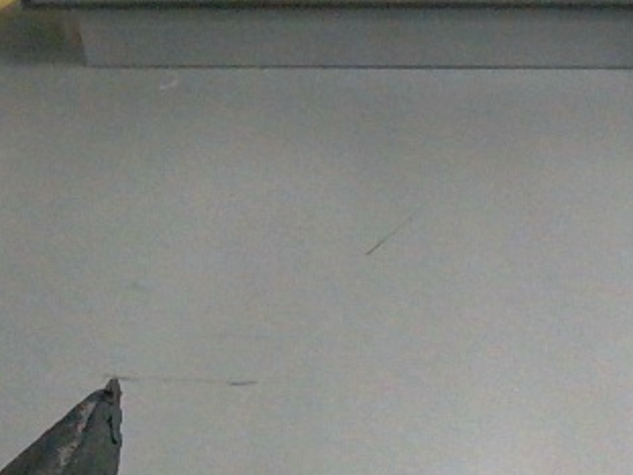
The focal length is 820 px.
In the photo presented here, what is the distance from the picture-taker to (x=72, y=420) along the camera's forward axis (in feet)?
0.31

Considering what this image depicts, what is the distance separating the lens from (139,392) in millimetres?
974

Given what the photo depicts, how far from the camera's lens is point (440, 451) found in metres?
0.87

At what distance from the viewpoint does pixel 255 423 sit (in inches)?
36.29

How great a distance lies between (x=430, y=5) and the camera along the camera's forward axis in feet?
5.61

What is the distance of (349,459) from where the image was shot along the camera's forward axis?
87.1 centimetres

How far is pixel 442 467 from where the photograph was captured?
0.86m
